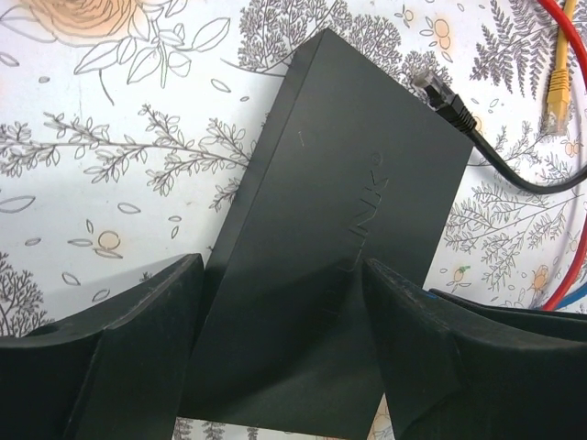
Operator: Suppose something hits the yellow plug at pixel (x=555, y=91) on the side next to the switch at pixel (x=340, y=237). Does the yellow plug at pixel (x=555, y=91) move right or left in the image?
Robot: Right.
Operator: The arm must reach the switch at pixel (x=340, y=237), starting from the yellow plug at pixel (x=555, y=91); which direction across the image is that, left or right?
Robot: Left.
